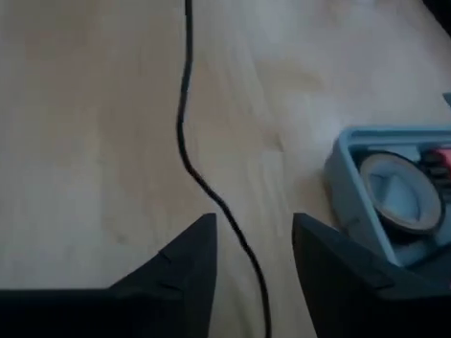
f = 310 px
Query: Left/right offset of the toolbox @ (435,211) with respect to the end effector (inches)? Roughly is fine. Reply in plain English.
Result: To be in line with the toolbox @ (435,211), the fingertips should slide 3 inches right.
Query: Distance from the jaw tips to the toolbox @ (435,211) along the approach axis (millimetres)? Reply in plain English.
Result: In the gripper's forward direction, the gap from the tips to the toolbox @ (435,211) measures 27 millimetres.
